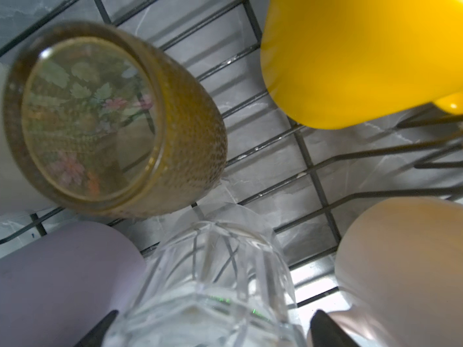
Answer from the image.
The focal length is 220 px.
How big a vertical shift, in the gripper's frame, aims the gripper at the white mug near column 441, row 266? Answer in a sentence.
The white mug near column 441, row 266 is 3.0 cm up.
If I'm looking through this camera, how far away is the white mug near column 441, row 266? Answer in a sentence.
The camera is 8.2 cm from the white mug near column 441, row 266.
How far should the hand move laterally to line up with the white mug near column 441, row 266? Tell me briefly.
Best guess: 8.2 cm right.
